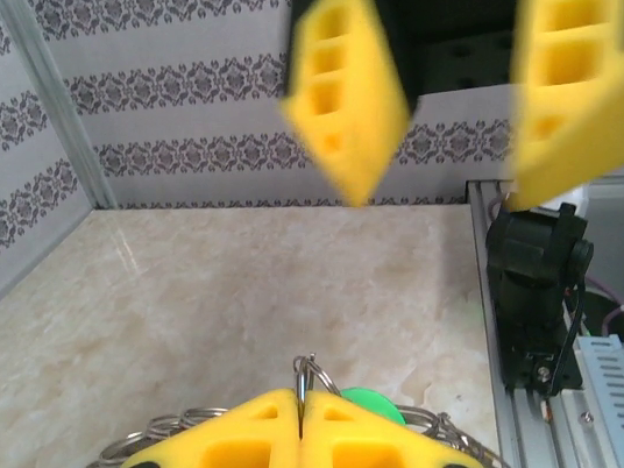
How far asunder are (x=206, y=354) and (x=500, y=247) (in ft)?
1.14

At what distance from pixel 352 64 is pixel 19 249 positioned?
2.736 ft

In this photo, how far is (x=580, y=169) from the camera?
0.352 feet

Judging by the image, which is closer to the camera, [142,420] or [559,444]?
[559,444]

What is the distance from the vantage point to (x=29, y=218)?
80.1 cm

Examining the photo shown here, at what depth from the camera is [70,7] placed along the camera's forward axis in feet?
2.45

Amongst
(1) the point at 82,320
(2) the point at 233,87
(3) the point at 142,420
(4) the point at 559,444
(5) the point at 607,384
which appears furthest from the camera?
(2) the point at 233,87

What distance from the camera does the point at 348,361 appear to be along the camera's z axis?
0.50 m

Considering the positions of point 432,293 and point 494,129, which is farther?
point 494,129

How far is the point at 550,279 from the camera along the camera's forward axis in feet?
1.42

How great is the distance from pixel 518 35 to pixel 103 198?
94.6cm

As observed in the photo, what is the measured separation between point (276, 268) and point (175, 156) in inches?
14.22

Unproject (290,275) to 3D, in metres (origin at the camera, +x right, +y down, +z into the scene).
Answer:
(-0.030, 0.058, 0.643)

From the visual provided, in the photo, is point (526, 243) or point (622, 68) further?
point (526, 243)

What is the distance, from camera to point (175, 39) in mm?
744

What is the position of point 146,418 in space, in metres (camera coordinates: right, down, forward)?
(-0.177, 0.197, 0.475)

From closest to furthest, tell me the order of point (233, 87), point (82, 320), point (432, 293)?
point (432, 293)
point (82, 320)
point (233, 87)

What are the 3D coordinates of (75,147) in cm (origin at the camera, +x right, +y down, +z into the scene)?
(-46.6, -17.0, 88.6)

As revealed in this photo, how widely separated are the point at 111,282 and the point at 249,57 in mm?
415

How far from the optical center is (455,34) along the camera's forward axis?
163mm

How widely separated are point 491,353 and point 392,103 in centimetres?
40.4

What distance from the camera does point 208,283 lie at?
0.65 metres

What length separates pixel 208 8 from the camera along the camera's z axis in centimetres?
70.6
